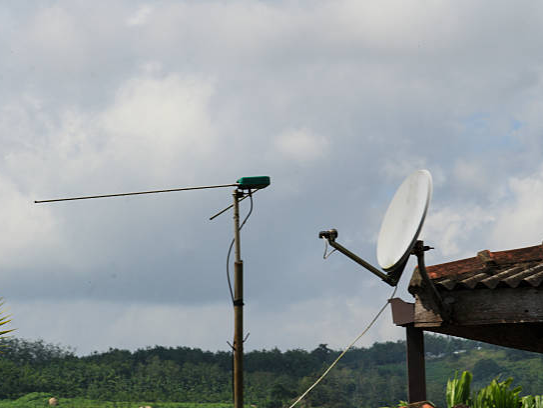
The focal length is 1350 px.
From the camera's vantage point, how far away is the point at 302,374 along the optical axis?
2766 inches

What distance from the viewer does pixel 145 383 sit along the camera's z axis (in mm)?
62962

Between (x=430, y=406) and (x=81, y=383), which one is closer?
(x=430, y=406)

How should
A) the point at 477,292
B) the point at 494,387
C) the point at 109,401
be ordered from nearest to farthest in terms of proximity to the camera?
the point at 477,292
the point at 494,387
the point at 109,401

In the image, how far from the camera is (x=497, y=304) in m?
11.3

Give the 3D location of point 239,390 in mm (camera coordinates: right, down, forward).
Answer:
(-280, 1608, 11630)

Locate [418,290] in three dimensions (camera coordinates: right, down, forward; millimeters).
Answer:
(1294, 759, 11839)

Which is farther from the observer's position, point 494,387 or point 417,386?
point 494,387

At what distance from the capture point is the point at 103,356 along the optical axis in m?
65.3

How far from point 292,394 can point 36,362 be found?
492 inches

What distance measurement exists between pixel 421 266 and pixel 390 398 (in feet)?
204

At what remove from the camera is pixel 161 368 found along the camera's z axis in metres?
65.3

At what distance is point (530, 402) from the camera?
16.3 metres

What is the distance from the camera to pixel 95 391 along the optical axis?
204ft

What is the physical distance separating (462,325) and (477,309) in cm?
35

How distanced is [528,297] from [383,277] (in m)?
1.25

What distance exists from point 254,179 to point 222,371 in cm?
5509

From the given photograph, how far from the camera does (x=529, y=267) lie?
1220cm

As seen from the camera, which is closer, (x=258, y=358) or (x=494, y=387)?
(x=494, y=387)

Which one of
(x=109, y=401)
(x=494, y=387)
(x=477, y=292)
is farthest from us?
(x=109, y=401)

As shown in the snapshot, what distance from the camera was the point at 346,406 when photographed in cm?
7151

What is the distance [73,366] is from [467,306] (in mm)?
54017

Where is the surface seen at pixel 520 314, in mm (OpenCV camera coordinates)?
(2051, 908, 11095)
